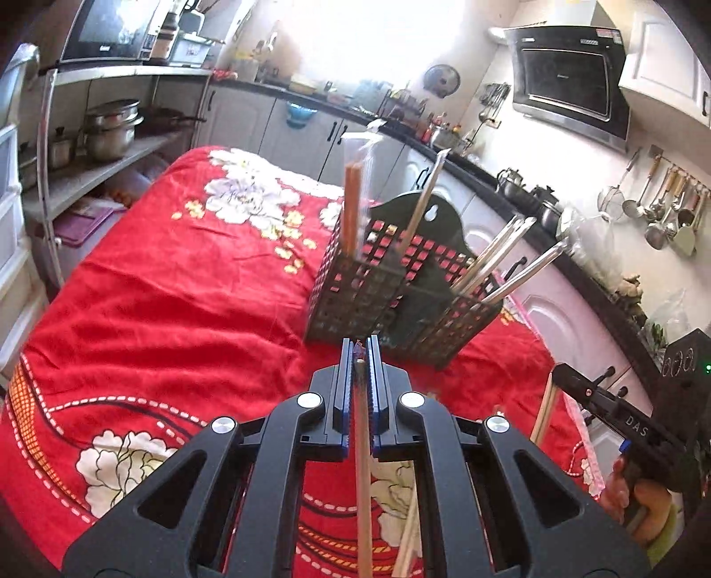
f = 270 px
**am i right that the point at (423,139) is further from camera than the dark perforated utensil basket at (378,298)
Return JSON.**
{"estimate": true}

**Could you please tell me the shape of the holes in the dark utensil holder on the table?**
The holes are roughly square.

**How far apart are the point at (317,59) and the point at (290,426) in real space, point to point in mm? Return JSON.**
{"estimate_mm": 2261}

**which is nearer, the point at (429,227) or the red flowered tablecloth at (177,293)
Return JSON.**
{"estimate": "red flowered tablecloth at (177,293)"}

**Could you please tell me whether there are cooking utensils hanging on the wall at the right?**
Yes, several cooking utensils are hanging on the wall at the right.

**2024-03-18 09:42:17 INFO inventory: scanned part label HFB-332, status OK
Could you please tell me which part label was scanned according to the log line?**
The scanned part label was HFB-332.

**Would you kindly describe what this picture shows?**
A black gripper holds a chopstick over a table with a red floral cloth and a dark holder of chopsticks, in a kitchen with cabinets, shelves and hanging utensils.

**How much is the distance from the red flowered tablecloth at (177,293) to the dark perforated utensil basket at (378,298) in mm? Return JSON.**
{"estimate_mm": 192}

